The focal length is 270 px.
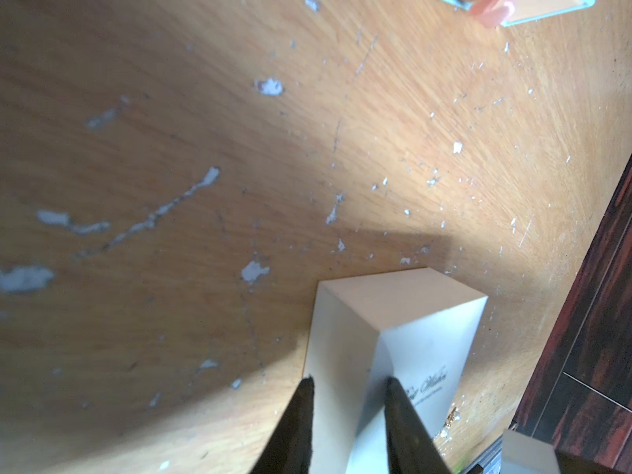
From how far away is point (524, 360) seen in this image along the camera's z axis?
0.420m

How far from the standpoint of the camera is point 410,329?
0.284 feet

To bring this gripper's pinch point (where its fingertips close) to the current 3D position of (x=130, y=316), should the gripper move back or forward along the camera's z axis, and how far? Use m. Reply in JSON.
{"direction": "back", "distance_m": 0.019}

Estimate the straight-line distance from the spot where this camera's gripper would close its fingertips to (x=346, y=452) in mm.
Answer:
19

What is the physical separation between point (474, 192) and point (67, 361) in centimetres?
19.2

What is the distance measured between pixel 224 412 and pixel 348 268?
7.0 cm

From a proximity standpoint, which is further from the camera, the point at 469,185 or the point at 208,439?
the point at 469,185

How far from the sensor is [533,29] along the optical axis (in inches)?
5.64

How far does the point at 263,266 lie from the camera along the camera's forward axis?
0.093m

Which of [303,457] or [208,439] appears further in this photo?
[208,439]

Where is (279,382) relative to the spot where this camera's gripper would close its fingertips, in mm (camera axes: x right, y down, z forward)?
(-24, 6, 19)

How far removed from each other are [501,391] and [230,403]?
45.2cm

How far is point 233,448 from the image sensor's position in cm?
11.0

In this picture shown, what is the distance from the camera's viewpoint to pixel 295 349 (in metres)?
0.113

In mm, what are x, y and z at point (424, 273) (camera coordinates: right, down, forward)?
(58, 18, 137)

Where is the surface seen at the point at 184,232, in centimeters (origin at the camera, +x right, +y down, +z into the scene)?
(-3.6, -0.1, 7.7)

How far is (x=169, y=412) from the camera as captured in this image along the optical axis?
90 millimetres

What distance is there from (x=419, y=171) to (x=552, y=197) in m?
0.236

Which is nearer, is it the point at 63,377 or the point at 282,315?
the point at 63,377

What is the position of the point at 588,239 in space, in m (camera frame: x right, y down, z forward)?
(0.507, 0.005, 0.446)

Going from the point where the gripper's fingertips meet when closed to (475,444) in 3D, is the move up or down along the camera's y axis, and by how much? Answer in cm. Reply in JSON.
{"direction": "down", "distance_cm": 25.1}

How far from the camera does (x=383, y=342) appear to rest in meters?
0.080

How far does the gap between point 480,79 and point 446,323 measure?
11.6 cm

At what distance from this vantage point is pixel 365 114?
0.318 ft

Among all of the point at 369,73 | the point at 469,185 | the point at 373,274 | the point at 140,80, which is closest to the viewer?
the point at 140,80

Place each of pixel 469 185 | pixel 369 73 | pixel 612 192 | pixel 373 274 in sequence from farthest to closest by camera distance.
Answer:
pixel 612 192, pixel 469 185, pixel 373 274, pixel 369 73

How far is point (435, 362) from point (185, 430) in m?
0.095
